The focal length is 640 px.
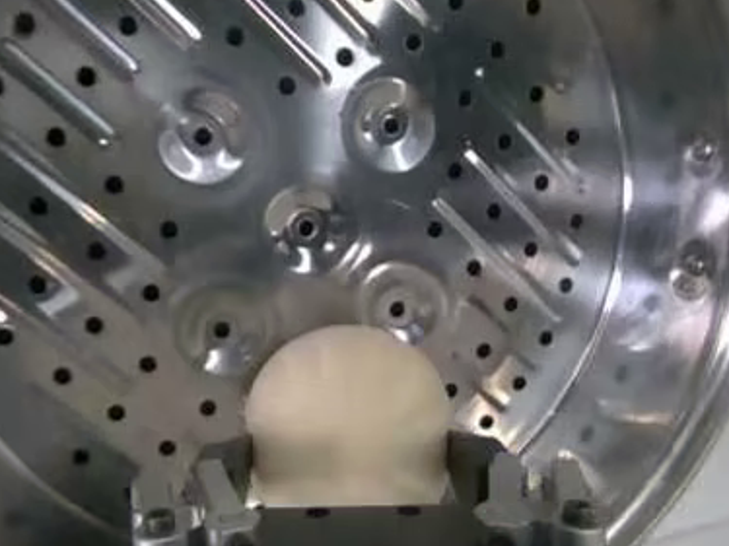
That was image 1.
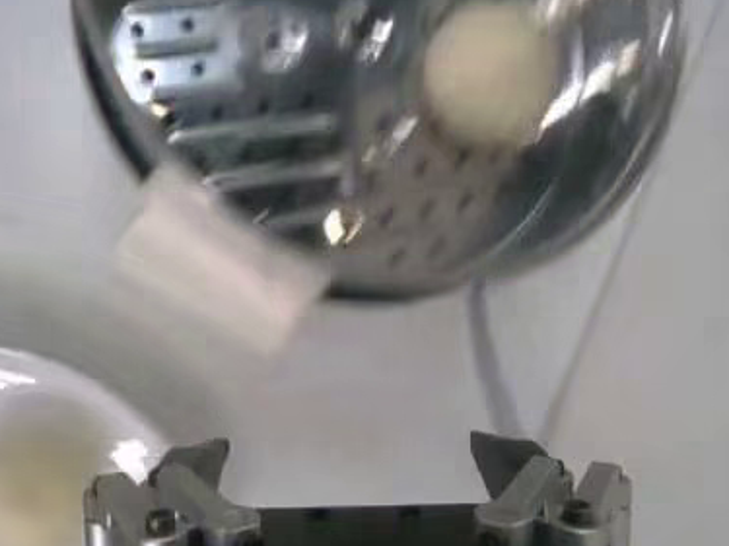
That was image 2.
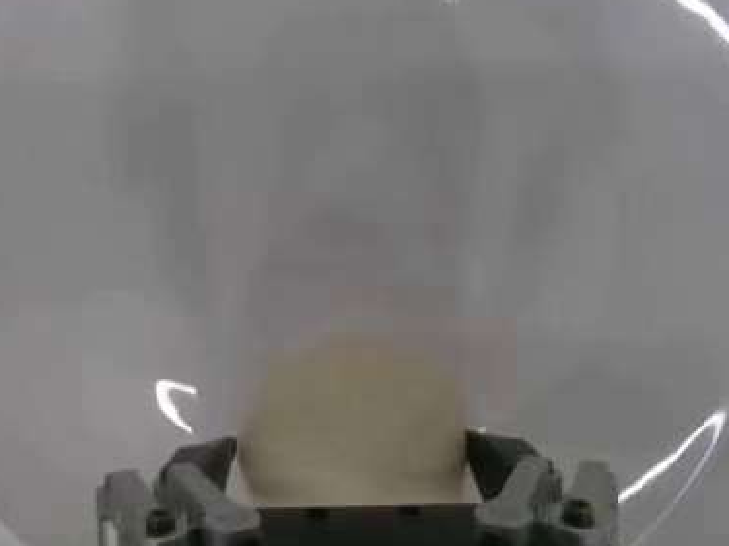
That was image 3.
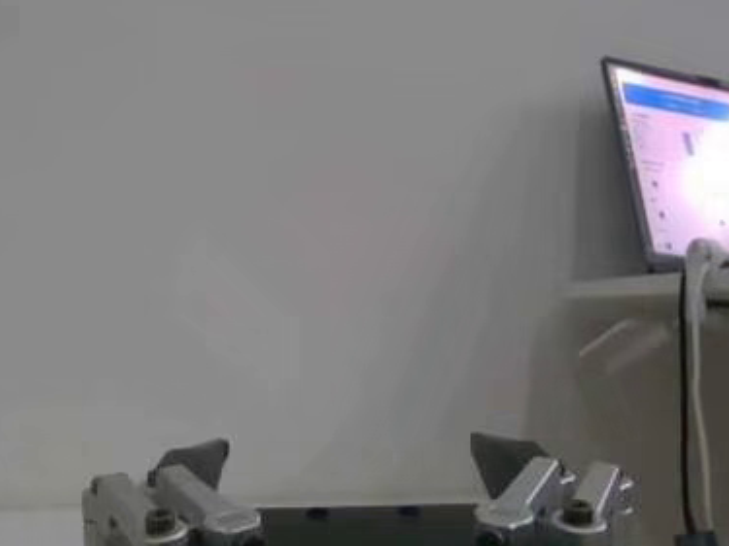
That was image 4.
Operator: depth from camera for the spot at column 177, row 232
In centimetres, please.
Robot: ~59.9 centimeters
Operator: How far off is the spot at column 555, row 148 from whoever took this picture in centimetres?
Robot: ~75.3 centimeters
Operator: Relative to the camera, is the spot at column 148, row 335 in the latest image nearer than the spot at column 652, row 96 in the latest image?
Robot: Yes
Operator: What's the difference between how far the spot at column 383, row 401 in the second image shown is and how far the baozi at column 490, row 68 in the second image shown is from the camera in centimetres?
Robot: ~15.6 centimeters
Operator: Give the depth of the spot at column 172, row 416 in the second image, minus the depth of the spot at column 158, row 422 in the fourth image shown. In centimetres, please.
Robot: -14.5 centimeters
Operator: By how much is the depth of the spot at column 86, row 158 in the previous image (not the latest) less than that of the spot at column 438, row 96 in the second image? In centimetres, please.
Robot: 11.7 centimeters
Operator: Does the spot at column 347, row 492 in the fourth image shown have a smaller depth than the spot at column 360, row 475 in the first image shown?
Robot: No
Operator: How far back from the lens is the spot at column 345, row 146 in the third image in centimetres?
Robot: ~23.9 centimeters
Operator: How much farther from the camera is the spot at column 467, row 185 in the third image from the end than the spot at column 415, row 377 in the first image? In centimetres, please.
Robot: 13.8 centimeters
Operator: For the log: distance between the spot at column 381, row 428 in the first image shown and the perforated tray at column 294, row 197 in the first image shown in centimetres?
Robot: ~9.4 centimeters
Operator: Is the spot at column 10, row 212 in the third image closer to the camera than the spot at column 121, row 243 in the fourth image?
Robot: Yes
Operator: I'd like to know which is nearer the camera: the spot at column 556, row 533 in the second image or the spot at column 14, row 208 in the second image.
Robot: The spot at column 556, row 533 in the second image
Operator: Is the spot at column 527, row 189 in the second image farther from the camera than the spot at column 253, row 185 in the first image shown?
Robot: Yes
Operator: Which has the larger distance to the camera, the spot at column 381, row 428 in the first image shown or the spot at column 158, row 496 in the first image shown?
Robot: The spot at column 381, row 428 in the first image shown
